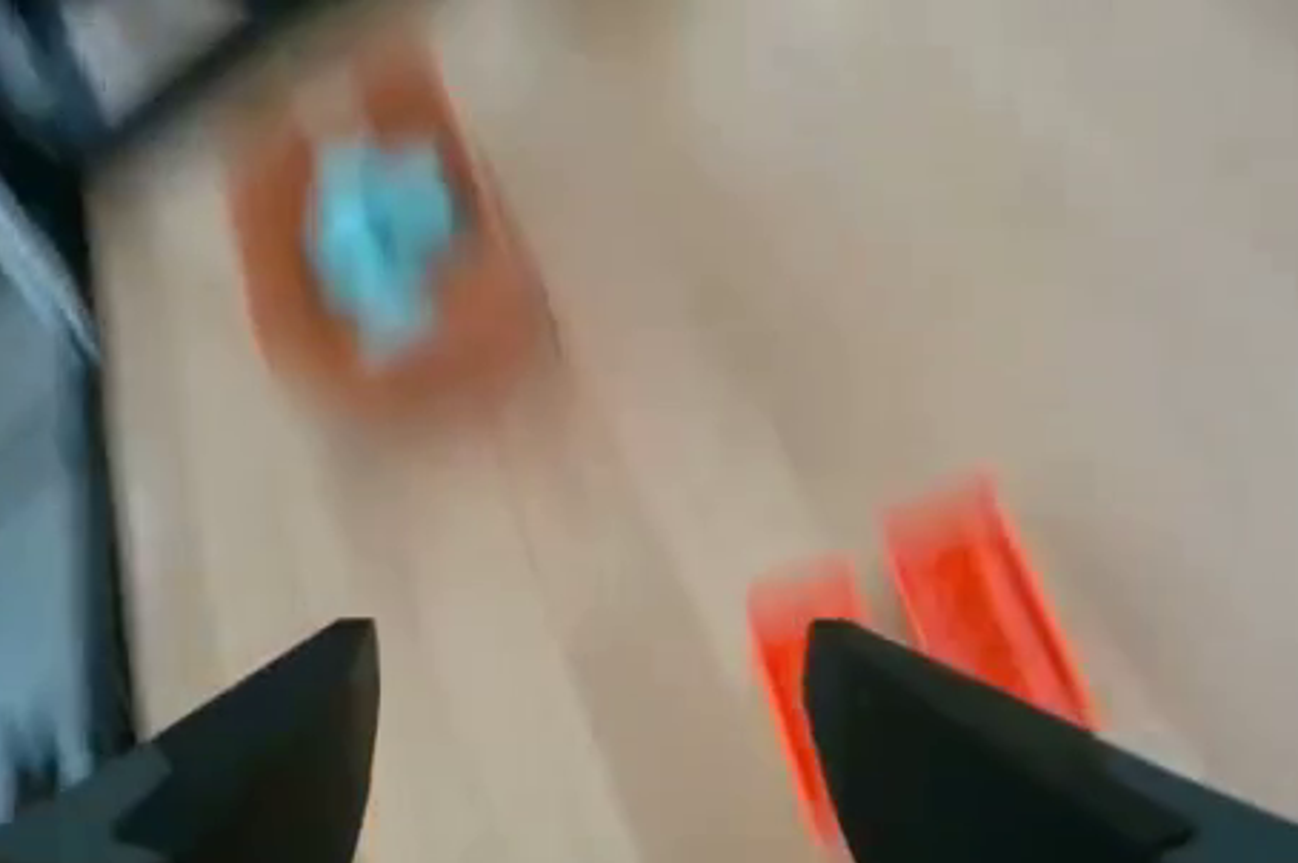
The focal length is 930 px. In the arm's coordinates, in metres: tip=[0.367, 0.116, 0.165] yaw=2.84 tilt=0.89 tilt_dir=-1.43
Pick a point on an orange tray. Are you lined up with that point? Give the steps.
Orange tray: at (979, 612)
Spot straight below the gripper: (852, 808)
Offset right in the picture ≈ 0.039 m
Offset up in the picture ≈ 0.045 m
Picture right, in the arm's axes = (cos(yaw), sin(yaw)) = (cos(2.84), sin(2.84)) = (-0.955, 0.297)
Picture up, in the arm's axes = (-sin(yaw), cos(yaw)) = (-0.297, -0.955)
Move = offset right * picture right + offset up * picture up = 0.039 * (-0.955, 0.297) + 0.045 * (-0.297, -0.955) = (-0.051, -0.031) m
Target = tip + move = (0.367, 0.116) + (-0.051, -0.031) = (0.316, 0.085) m
Length of the move = sqrt((-0.051)^2 + (-0.031)^2) = 0.060 m
Lined up (within 0.02 m)? 0.060 >= 0.02, so no
